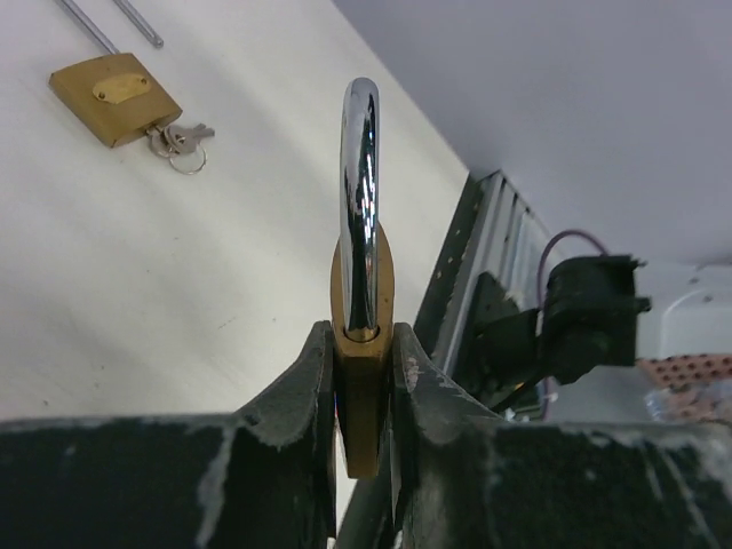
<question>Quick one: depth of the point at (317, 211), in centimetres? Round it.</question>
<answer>Roughly 36 centimeters</answer>
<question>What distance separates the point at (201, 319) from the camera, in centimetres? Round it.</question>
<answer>Roughly 26 centimeters</answer>
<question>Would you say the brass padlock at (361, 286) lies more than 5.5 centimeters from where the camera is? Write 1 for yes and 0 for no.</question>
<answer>1</answer>
